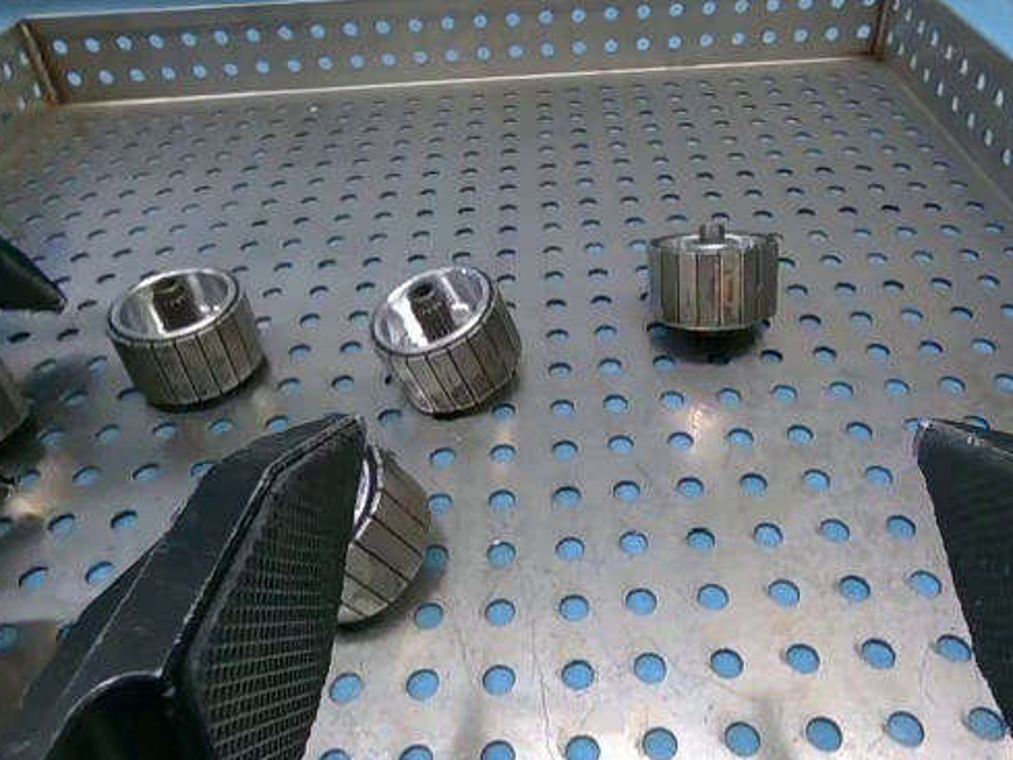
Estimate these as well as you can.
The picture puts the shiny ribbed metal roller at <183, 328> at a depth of 21.9 cm.
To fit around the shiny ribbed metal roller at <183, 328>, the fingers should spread 3.5 cm.
